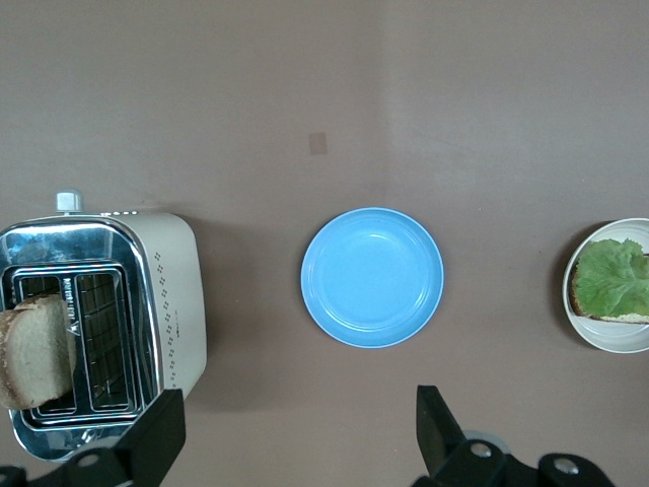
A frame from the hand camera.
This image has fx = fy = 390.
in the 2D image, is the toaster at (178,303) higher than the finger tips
Yes
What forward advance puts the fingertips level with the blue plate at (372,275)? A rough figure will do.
Roughly 0.40 m
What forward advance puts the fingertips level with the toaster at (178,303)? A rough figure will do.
Roughly 0.29 m
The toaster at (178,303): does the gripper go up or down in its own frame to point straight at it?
Down
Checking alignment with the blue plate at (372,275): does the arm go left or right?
Right
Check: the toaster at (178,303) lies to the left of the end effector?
Yes
